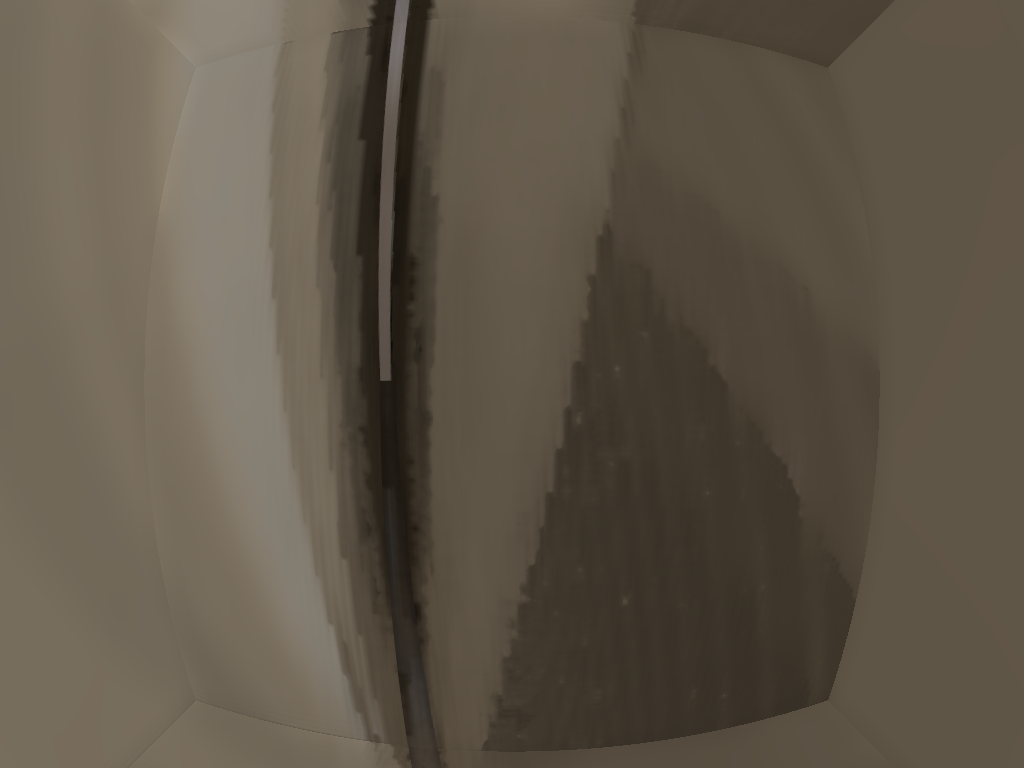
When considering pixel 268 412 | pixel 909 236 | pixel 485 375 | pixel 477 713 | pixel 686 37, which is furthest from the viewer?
pixel 477 713

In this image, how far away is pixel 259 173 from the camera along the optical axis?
0.154m

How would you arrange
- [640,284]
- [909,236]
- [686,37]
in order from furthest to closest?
[640,284]
[686,37]
[909,236]

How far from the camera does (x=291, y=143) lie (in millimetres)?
202

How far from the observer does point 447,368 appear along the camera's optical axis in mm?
358

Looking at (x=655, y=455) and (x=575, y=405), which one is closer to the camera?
(x=655, y=455)

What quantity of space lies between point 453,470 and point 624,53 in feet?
1.001

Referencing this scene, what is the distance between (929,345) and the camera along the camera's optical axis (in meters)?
0.032

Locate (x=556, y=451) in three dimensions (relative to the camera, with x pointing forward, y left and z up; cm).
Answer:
(13.2, -1.3, -1.9)

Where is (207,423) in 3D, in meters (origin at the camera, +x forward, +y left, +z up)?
(0.112, 0.086, -0.011)

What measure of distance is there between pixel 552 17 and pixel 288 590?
0.820 ft

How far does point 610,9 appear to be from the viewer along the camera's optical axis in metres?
0.083

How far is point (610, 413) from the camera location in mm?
100

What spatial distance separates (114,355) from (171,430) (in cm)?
3.0

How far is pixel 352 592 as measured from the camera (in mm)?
445

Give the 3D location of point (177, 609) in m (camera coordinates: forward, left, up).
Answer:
(0.078, 0.075, -0.051)

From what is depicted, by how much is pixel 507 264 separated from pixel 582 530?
0.107 m

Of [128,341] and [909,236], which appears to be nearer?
[909,236]

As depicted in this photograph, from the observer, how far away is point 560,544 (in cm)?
13.0

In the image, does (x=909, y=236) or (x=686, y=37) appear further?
(x=686, y=37)

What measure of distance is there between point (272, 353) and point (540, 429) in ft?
0.425

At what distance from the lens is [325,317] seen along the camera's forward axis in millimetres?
377

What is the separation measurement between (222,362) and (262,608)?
0.090 meters
